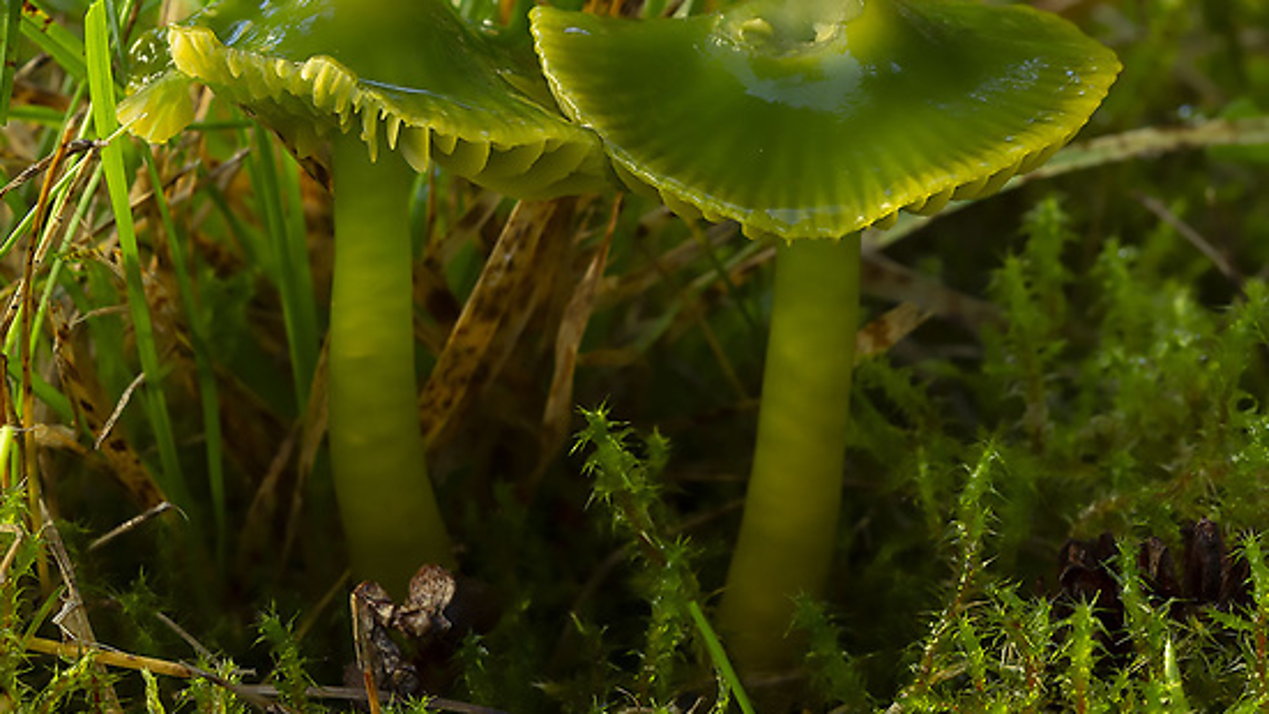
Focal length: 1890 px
The mushroom stem seen at (378, 374) from the second green mushroom seen at (816, 180), distance in centimeters? Roughly is fine.
Answer: 3cm
The point at (542, 295) from the point at (169, 572), distance in centimeters? Roughly is fine.
Answer: 3cm
So is the mushroom stem seen at (378, 374) further from the camera than 20cm, would you say? Reply YES or NO.
Answer: NO
At what distance from the camera does the second green mushroom seen at (816, 180) appear in centimeters? Roughly is fine.
Answer: 9cm
What's the camera's distance to the point at (392, 217) in centimeters? Roughly is fine.
Answer: 10cm
is the camera less than 27cm away from the point at (169, 572)
Reply YES or NO.
Answer: YES
